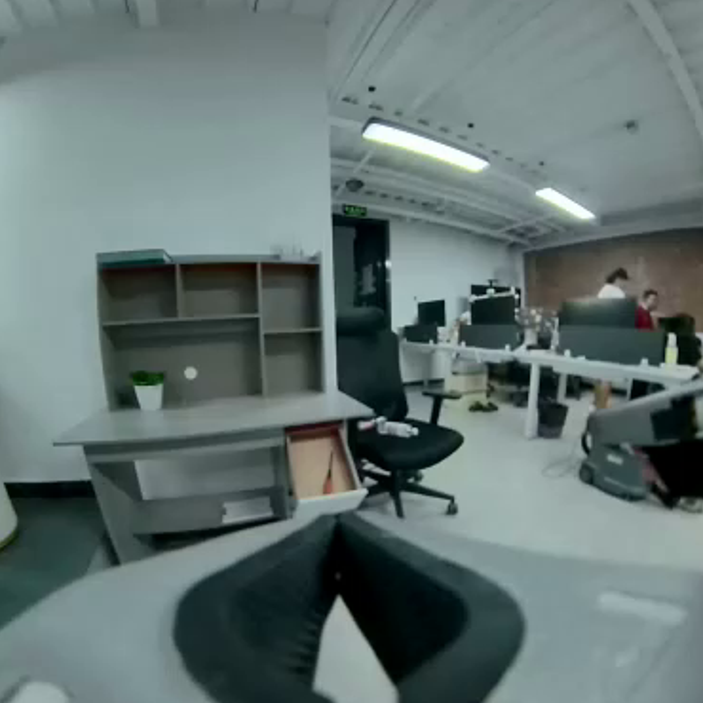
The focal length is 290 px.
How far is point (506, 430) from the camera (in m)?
2.56
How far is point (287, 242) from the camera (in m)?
1.27
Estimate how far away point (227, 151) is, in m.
1.12
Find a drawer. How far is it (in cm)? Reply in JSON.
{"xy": [325, 485], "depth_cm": 92.4}
